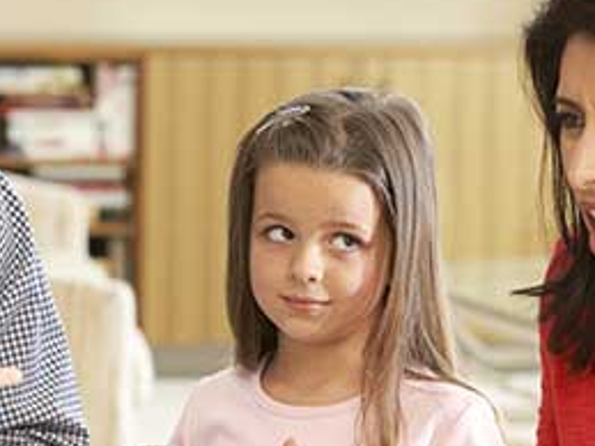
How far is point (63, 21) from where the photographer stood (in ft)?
28.5

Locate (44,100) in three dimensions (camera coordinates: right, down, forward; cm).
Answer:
(-84, -41, 850)

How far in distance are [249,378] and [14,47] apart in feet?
18.7

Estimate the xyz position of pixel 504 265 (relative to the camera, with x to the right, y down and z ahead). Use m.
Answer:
(0.63, 0.13, 7.84)

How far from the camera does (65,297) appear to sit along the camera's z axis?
15.5ft

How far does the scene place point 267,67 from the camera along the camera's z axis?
863 centimetres

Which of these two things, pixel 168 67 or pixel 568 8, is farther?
pixel 168 67

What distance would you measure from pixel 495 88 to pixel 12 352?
6.26 meters

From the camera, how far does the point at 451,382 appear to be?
2.80 metres

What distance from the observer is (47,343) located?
2.66 m

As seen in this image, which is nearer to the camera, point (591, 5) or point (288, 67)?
point (591, 5)

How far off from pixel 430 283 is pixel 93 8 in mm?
6015

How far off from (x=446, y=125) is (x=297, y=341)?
6005 millimetres

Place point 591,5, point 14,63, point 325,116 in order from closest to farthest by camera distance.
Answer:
point 591,5, point 325,116, point 14,63

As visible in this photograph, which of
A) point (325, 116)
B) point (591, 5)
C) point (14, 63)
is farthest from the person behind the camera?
point (14, 63)

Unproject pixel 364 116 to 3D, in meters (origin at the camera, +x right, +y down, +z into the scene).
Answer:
(0.07, -0.12, 2.80)

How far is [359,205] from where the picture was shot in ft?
9.01

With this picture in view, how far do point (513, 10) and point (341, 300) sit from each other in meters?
6.43

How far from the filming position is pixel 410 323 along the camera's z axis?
2775mm

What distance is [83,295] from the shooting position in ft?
15.5

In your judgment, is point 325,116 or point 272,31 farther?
point 272,31

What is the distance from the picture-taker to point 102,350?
15.4 feet

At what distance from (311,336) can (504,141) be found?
615 centimetres
